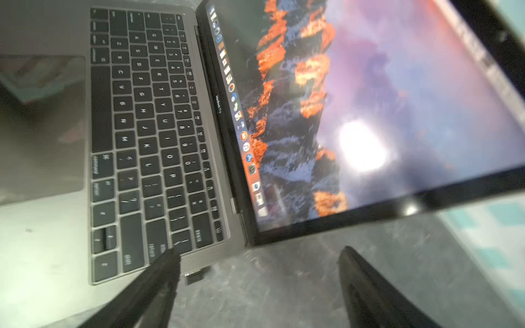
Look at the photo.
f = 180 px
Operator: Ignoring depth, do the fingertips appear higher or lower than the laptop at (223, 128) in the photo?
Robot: Lower.
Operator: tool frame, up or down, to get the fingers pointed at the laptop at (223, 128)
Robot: Up.
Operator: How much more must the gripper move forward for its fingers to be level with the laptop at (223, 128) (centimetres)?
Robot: 13.4 cm.
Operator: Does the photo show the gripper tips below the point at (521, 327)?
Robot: No.
